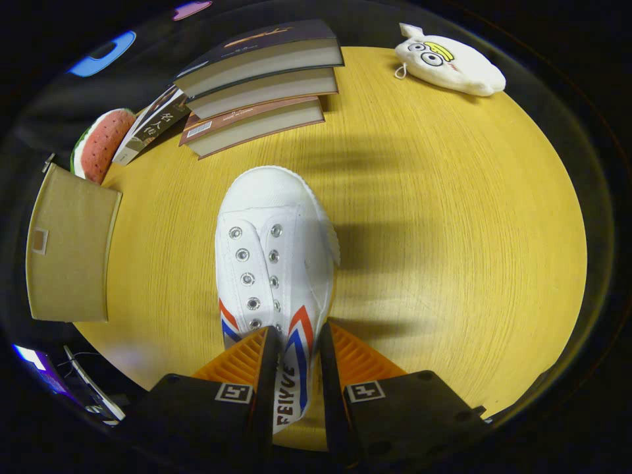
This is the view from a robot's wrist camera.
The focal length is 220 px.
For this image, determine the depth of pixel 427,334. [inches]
About 5.3 in.
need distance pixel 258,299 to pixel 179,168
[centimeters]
About 23.6 cm.
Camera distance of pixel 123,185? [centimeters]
About 28.1 cm.
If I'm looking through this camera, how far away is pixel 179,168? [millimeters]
About 235 mm.
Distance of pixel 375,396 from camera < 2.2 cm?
No.
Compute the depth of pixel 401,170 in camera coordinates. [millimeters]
About 166 mm.
